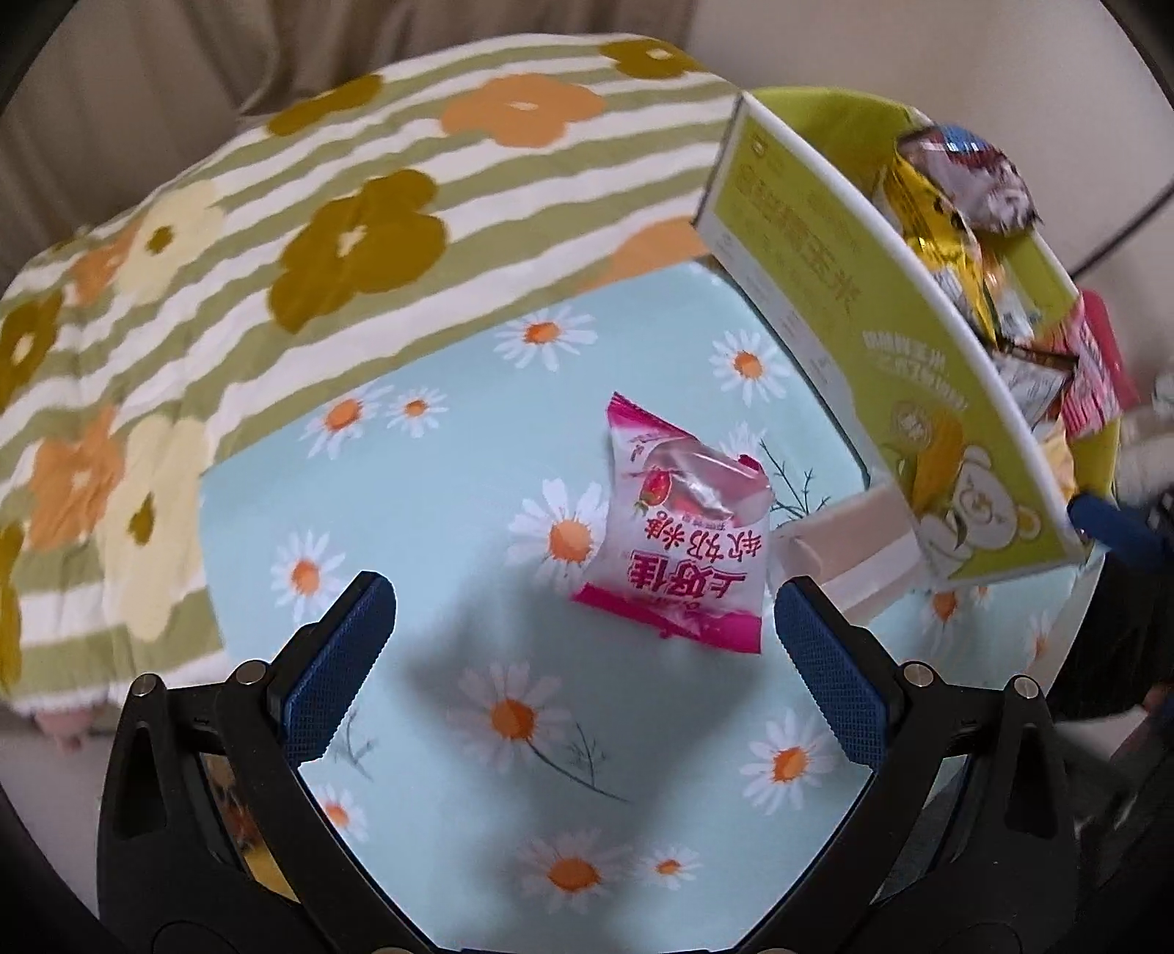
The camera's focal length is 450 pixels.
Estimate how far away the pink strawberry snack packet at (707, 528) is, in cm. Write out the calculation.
Real span ≈ 7.6 cm
Endpoints: (608, 510), (767, 539)
Apparent span = √((767 − 608)² + (539 − 510)²) = 162 px
Distance from the camera = focal length × real span ÷ apparent span = 450 × 7.6 ÷ 162 = 21.1 cm
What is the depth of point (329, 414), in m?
0.26
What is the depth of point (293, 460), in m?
0.24
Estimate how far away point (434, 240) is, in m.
0.53
